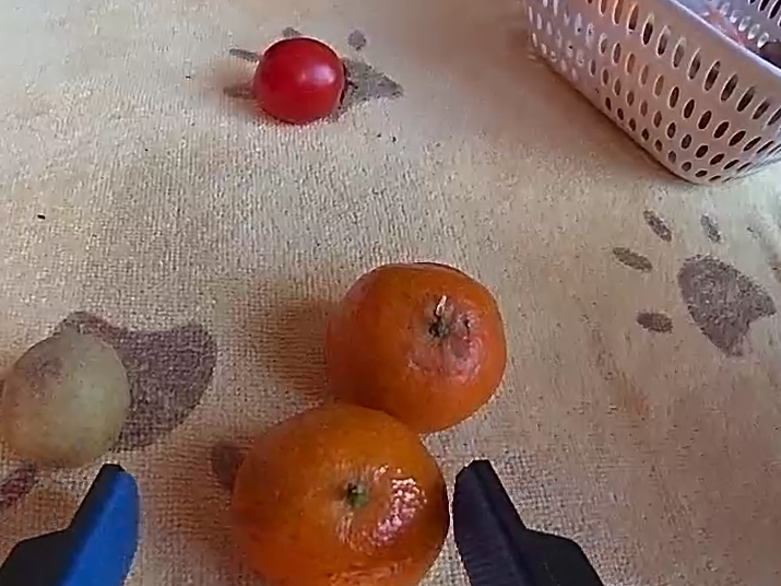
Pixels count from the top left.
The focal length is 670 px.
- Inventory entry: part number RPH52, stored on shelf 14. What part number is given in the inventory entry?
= The part number is RPH52.
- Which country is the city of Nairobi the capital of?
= Kenya
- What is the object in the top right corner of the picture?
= A pale plastic basket with holes
- what depth is the orange at (341,512) at
I need it in meters. Just the number.
= 0.109
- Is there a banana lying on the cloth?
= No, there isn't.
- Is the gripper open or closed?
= The gripper is open.
